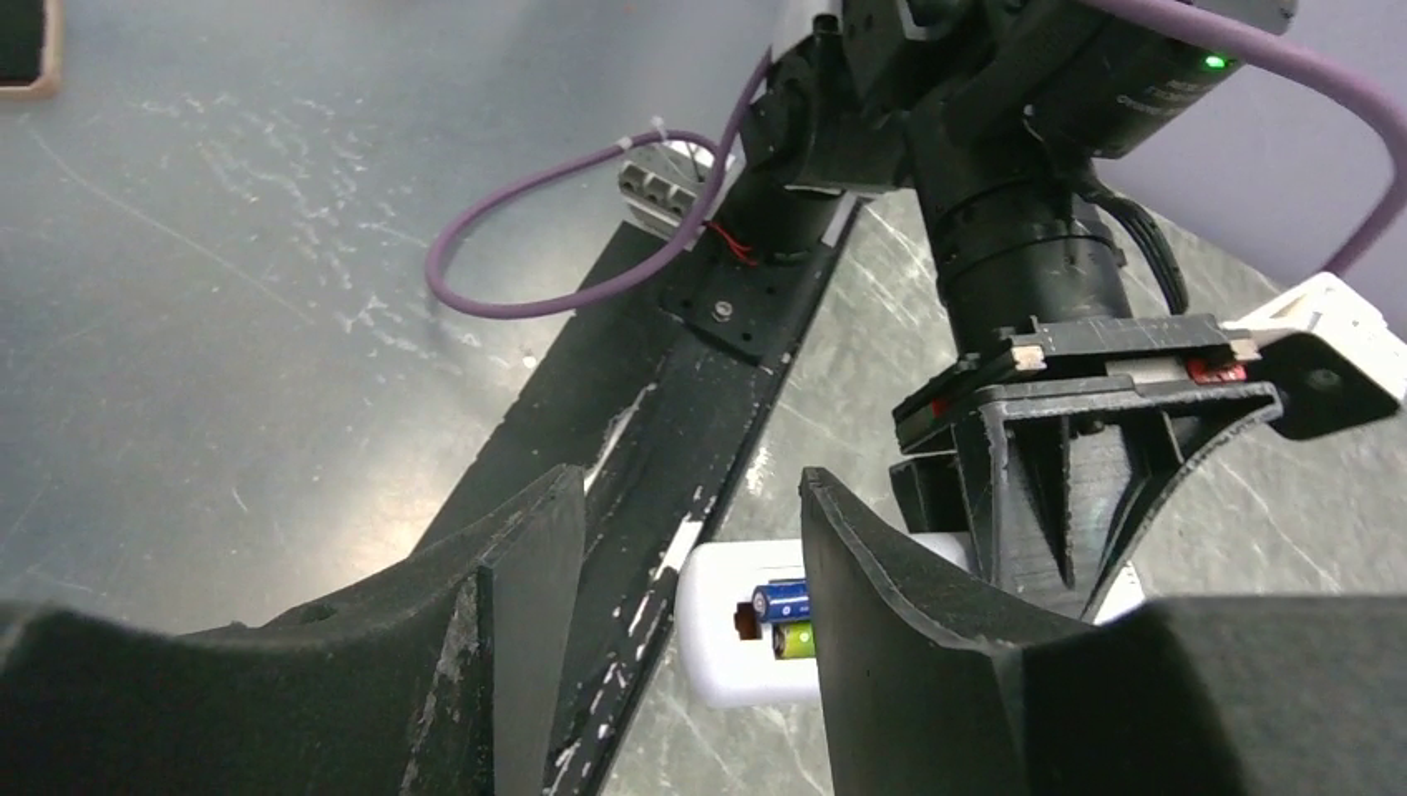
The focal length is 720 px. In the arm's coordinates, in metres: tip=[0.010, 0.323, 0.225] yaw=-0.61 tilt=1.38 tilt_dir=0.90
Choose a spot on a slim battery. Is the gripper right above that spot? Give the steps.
Slim battery: at (778, 597)
Where the gripper would land: (572, 653)
Gap right in the image ~ 0.038 m
Gap up in the image ~ -0.009 m, after correcting for the viewing angle (in raw pixels, the point is above the landing spot)
Image right, in the arm's axes = (cos(yaw), sin(yaw)) = (cos(-0.61), sin(-0.61)) = (0.820, -0.573)
Image up, in the arm's axes = (-sin(yaw), cos(yaw)) = (0.573, 0.820)
Move = gap right * image right + gap up * image up = 0.038 * (0.820, -0.573) + (-0.009) * (0.573, 0.820) = (0.026, -0.029) m
Goal = tip + move = (0.010, 0.323) + (0.026, -0.029) = (0.036, 0.294) m
Distance to move = sqrt(0.026**2 + (-0.029)**2) = 0.039 m
Lined up (within 0.02 m)? 0.039 >= 0.02, so no
